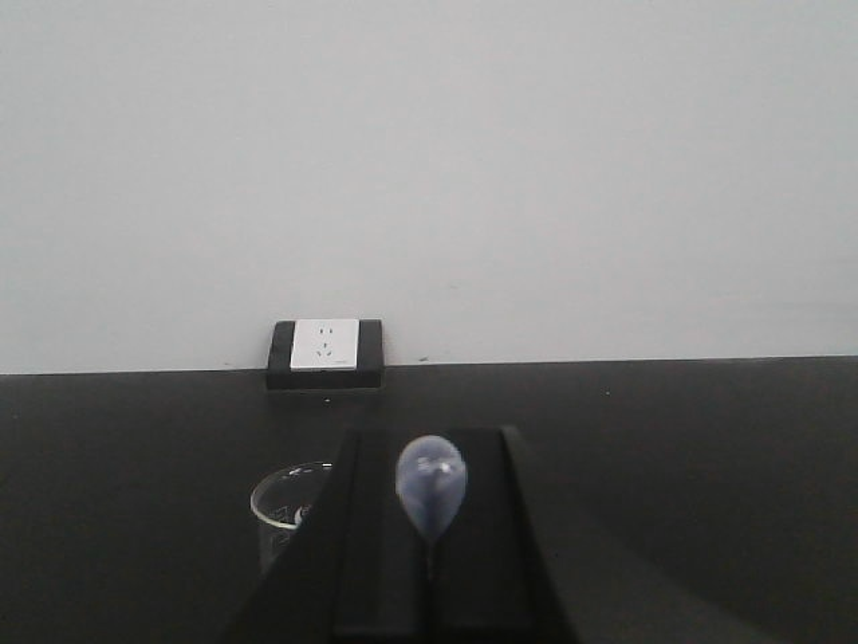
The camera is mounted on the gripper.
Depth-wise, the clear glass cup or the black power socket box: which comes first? That would be the clear glass cup.
